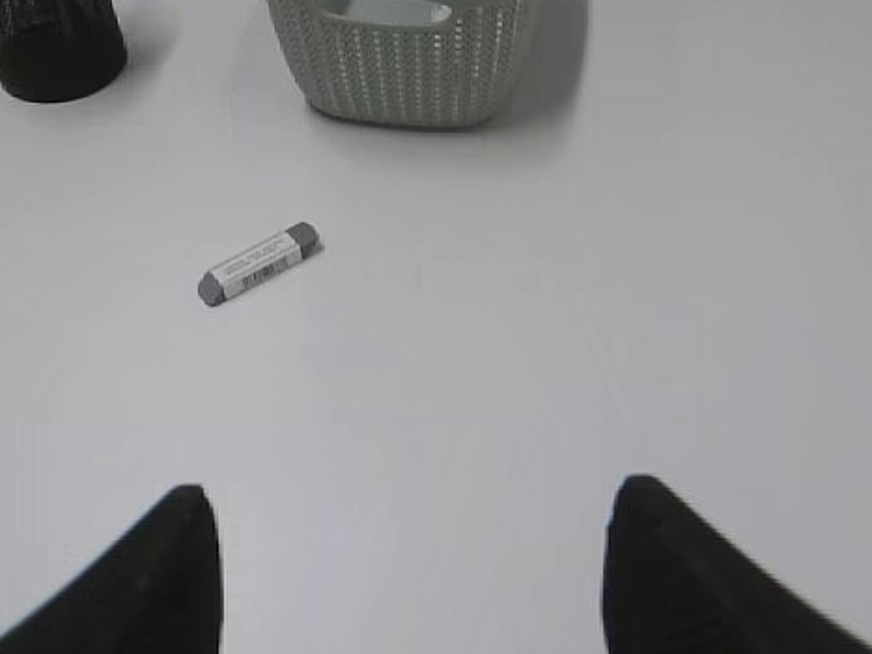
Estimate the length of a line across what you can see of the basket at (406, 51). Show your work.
Real size ~ 13.5 cm
Edge pixels: (279, 38), (533, 38)
Size in pixels = 533 - 279 = 254 px
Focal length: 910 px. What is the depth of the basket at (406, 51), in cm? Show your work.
Distance = focal length * real size / size in pixels = 910 * 13.5 / 254 = 48.4 cm
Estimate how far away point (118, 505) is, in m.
0.374
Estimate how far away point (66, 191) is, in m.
0.493
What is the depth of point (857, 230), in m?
0.459
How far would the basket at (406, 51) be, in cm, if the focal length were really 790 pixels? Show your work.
Distance = focal length * real size / size in pixels = 790 * 13.5 / 254 = 42.0 cm
